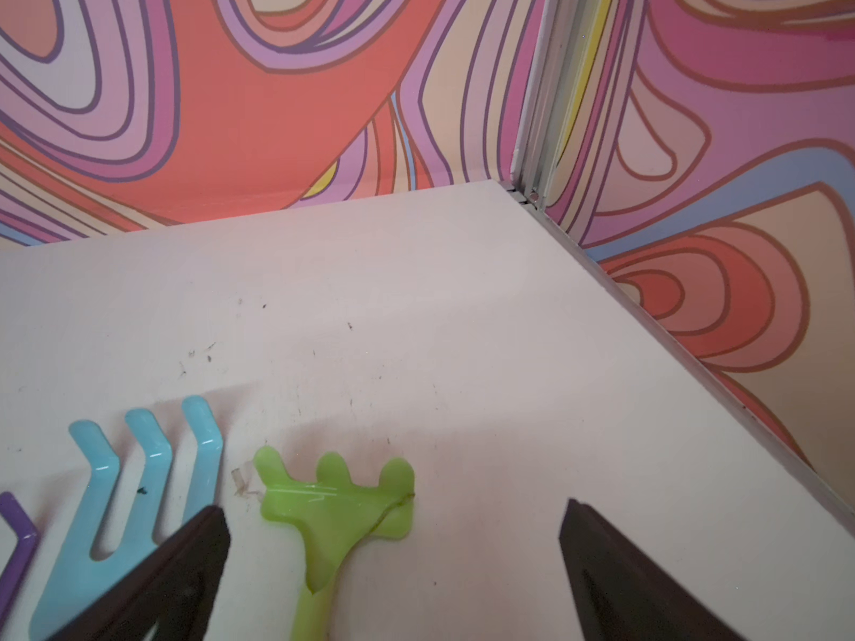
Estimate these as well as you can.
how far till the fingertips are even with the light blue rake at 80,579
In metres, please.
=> 0.025 metres.
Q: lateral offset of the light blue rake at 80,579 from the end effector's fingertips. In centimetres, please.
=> Left by 13.4 centimetres.
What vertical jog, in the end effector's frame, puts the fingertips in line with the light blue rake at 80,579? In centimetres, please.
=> Down by 6.9 centimetres.
